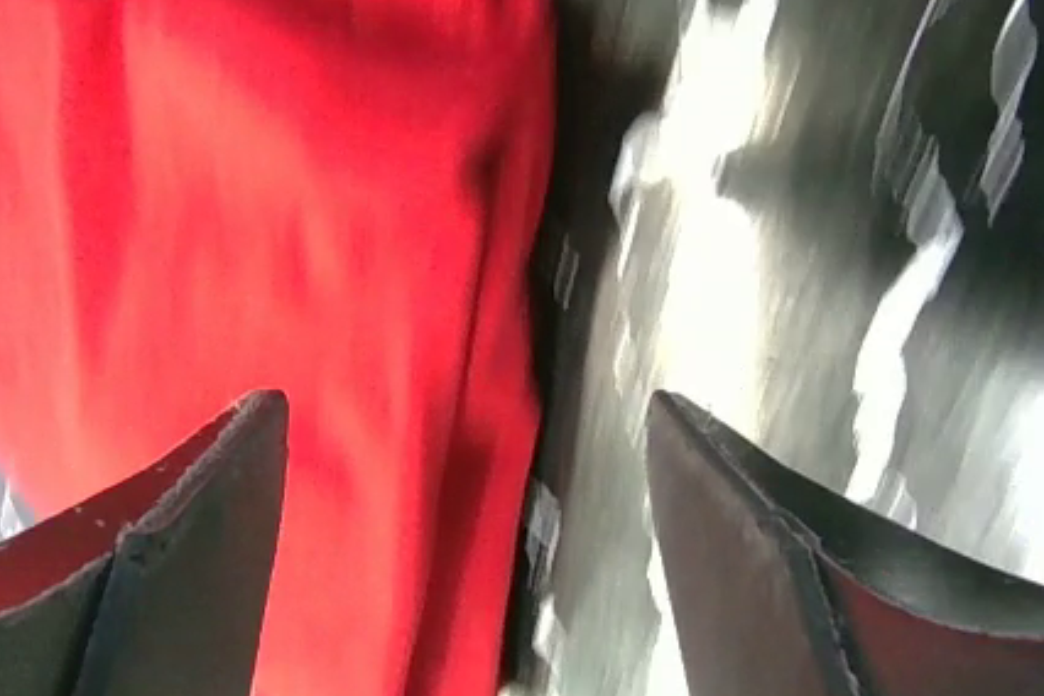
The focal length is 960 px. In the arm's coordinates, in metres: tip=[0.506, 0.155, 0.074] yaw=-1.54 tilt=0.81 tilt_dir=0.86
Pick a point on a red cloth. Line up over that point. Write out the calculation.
Red cloth: at (261, 172)
Going straight down, the gripper lands at: (651, 292)
Offset right in the image ≈ -0.072 m
Offset up in the image ≈ 0.021 m
Image right, in the arm's axes = (cos(yaw), sin(yaw)) = (cos(-1.54), sin(-1.54)) = (0.031, -1.000)
Image up, in the arm's axes = (-sin(yaw), cos(yaw)) = (1.000, 0.031)
Move = offset right × image right + offset up × image up = -0.072 × (0.031, -1.000) + 0.021 × (1.000, 0.031) = (0.019, 0.073) m
New position = tip + move = (0.506, 0.155) + (0.019, 0.073) = (0.525, 0.228) m
Distance to move = √(0.019² + 0.073²) = 0.075 m
Lined up already (within 0.02 m)? 0.075 ≥ 0.02, so no
